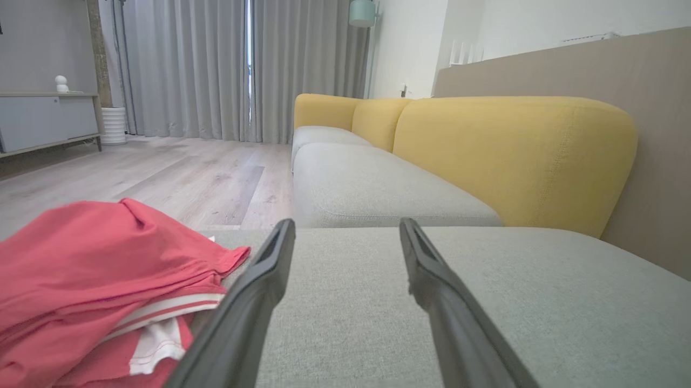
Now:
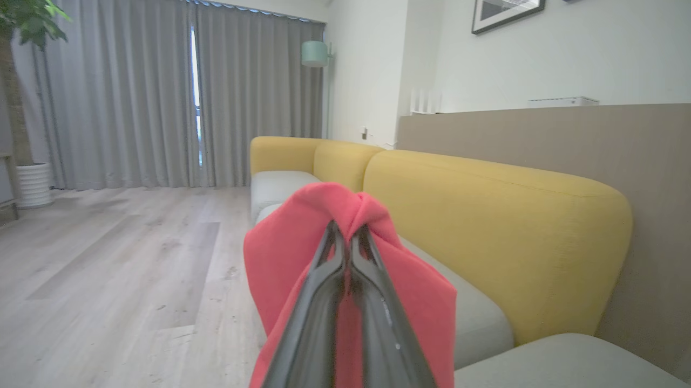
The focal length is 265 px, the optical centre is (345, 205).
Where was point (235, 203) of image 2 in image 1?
[278, 155]
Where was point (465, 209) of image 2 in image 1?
[479, 135]
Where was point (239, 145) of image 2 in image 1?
[285, 105]
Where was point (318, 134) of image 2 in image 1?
[360, 96]
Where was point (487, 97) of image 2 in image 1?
[527, 47]
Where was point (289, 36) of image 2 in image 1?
[338, 0]
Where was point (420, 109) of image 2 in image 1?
[459, 60]
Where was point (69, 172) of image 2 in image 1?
[140, 120]
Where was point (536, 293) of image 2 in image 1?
[530, 198]
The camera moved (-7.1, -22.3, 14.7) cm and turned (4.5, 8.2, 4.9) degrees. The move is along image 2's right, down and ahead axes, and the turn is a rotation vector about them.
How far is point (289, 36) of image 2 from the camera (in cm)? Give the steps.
In image 1: (338, 0)
Lens distortion: small
With the camera's turn undone = (338, 0) rotated by (-4.5, -8.2, -4.9) degrees = (285, 31)
Parallax in y = 31 - 36 = -5 px, too small to triangulate
Depth ≈ 312.9 cm
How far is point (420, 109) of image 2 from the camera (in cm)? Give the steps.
In image 1: (459, 60)
Lens distortion: small
With the camera's turn undone = (459, 60) rotated by (-4.5, -8.2, -4.9) degrees = (402, 85)
Parallax in y = 85 - 109 = -24 px
Pixels from centre = 85 - 205 = -120 px
Depth = (focal length · move down - pixels from centre · move ahead) / parallax = (265 · (-22.3) - (-120) · 14.7) / (-24) = (-5909.5 - (-1764)) / (-24) = -4145.5 / (-24) = 172.7 cm
